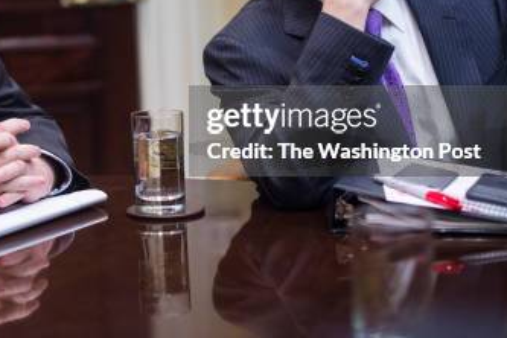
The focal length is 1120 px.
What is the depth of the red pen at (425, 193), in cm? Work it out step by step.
Edge pixels: (382, 176), (463, 208)
True size across the view ≈ 11.0 cm
Apparent size = √((463 − 382)² + (208 − 176)²) = 87 px
Distance from the camera = focal length × true size ÷ apparent size = 1120 × 11.0 ÷ 87 = 141.6 cm
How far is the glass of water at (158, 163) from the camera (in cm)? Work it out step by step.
Edge pixels: (157, 110), (160, 215)
True size across the view ≈ 14.8 cm
Apparent size = √((160 − 157)² + (215 − 110)²) = 105 px
Distance from the camera = focal length × true size ÷ apparent size = 1120 × 14.8 ÷ 105 = 157.9 cm
